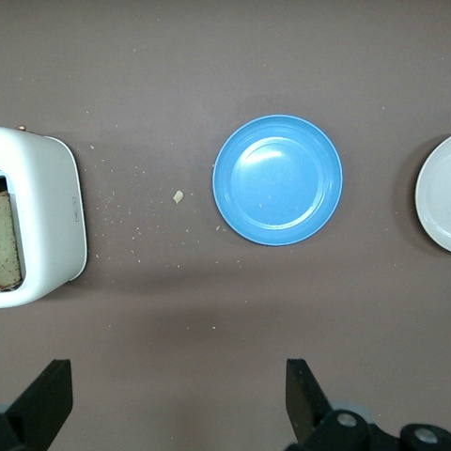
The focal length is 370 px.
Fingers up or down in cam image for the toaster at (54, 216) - up
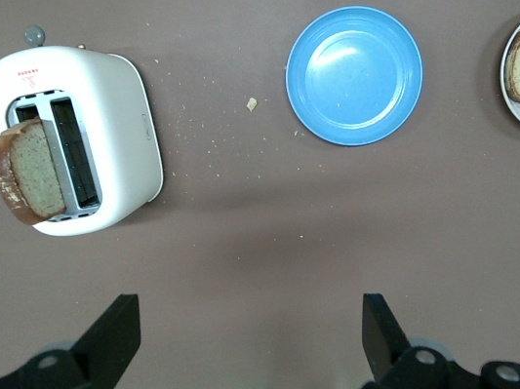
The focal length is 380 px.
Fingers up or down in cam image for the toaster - up
